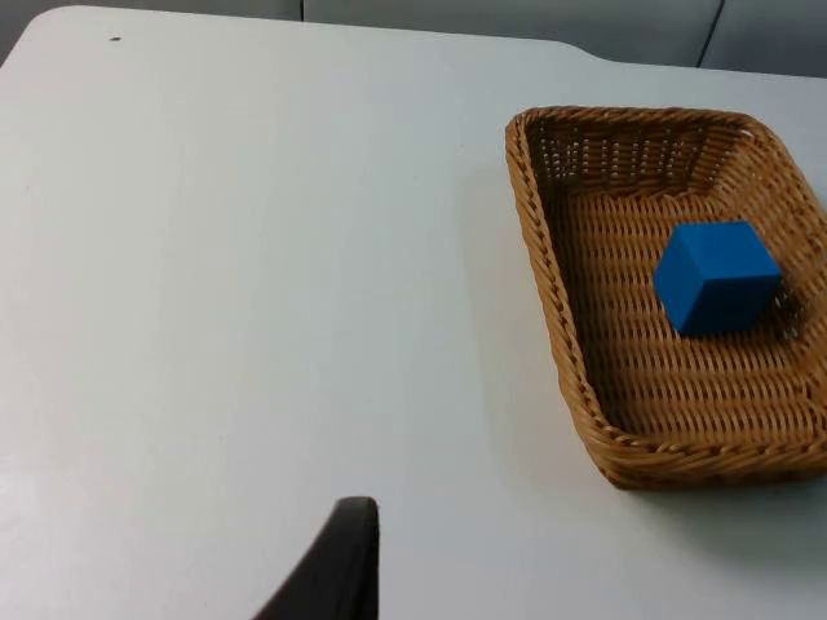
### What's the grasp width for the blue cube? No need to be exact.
8cm

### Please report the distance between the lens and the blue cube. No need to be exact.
About 47cm.

